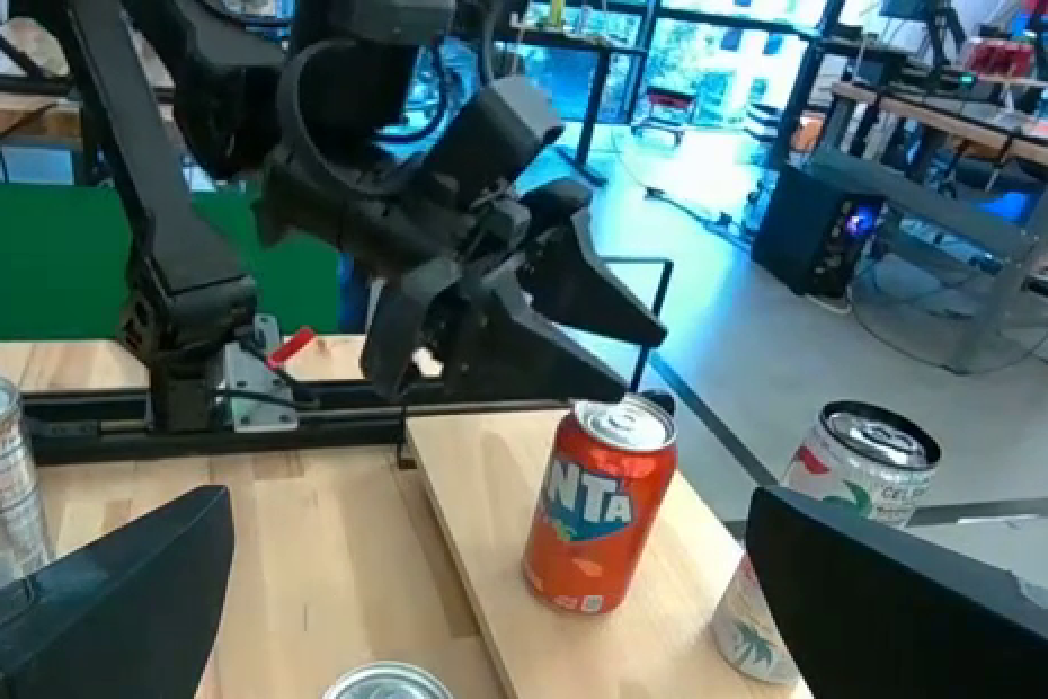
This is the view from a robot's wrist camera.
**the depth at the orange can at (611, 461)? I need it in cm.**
37.4 cm.

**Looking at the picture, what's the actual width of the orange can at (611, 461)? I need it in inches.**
Probably around 2.4 in.

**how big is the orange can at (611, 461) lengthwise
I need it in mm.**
130 mm or so.

